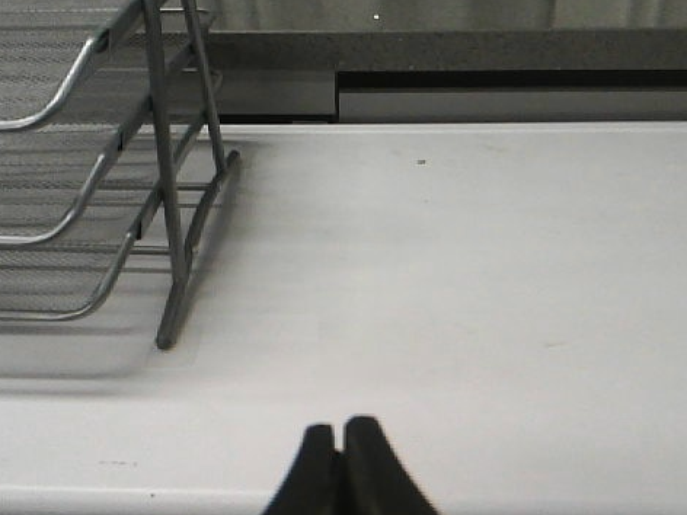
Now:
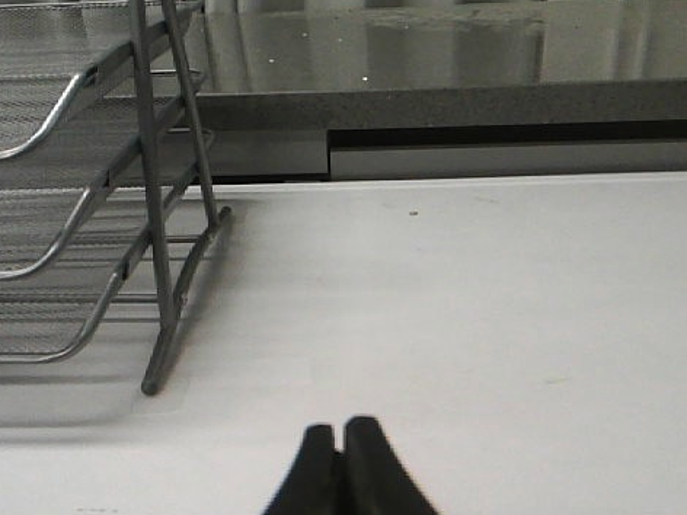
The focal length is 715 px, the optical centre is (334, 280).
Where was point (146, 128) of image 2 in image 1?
[157, 85]
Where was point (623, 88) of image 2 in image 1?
[641, 35]
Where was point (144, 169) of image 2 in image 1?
[155, 126]
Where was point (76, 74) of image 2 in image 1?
[88, 36]
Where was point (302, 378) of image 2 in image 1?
[309, 336]
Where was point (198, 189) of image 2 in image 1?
[208, 132]
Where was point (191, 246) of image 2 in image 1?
[201, 194]
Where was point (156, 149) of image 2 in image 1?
[167, 105]
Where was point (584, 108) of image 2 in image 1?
[599, 54]
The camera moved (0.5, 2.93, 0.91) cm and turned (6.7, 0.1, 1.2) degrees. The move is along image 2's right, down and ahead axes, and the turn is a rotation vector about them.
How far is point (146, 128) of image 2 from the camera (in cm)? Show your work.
Match in image 1: (157, 85)
Lens distortion: small
With the camera's turn undone = (157, 85) rotated by (-6.7, -0.1, -1.2) degrees = (157, 176)
Disparity in y = 176 - 128 = 48 px
Pixels from centre = 176 - 280 = -104 px
Depth = (focal length · move down - pixels from centre · move ahead) / disparity = (715 · 2.93 - (-104) · 0.91) / 48 = (2094.95 - (-94.64)) / 48 = 2189.59 / 48 = 45.6 cm
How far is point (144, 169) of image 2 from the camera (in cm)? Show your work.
Match in image 1: (155, 126)
Lens distortion: small
With the camera's turn undone = (155, 126) rotated by (-6.7, -0.1, -1.2) degrees = (155, 215)
Disparity in y = 215 - 169 = 46 px
Pixels from centre = 215 - 280 = -65 px
Depth = (focal length · move down - pixels from centre · move ahead) / disparity = (715 · 2.93 - (-65) · 0.91) / 46 = (2094.95 - (-59.15)) / 46 = 2154.1 / 46 = 46.8 cm
